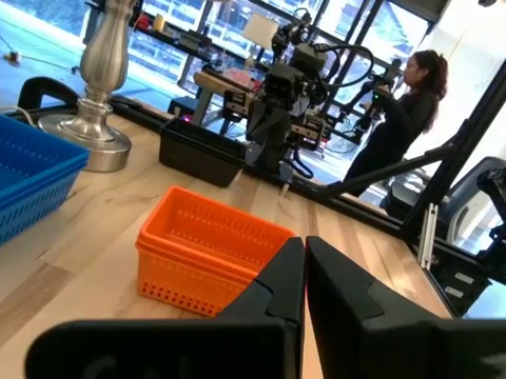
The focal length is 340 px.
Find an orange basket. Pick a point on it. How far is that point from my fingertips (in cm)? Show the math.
Where the fingertips would meet: at (303, 252), depth ~ 11.0 cm
Orange basket: at (209, 233), depth ~ 38.0 cm
Forward = object depth - fingertip depth = 38.0 - 11.0 = 27.0 cm
Right of the fingertips ~ -8.0 cm
Down from the fingertips ~ 2.6 cm
Distance = sqrt(forward**2 + right**2 + down**2) = sqrt(27.0**2 + (-8.0)**2 + 2.6**2) = 28.3 cm
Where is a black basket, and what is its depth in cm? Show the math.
Position in the image: (199, 153)
Edges: (162, 137), (240, 168)
Size in pixels = sqrt((240 - 162)**2 + (168 - 137)**2) = 84 px
Actual size ~ 14.5 cm
Distance = focal length * actual size / size in pixels = 340 * 14.5 / 84 = 58.7 cm
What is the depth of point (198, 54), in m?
3.833
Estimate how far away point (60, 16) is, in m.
4.282
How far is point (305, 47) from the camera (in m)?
0.590
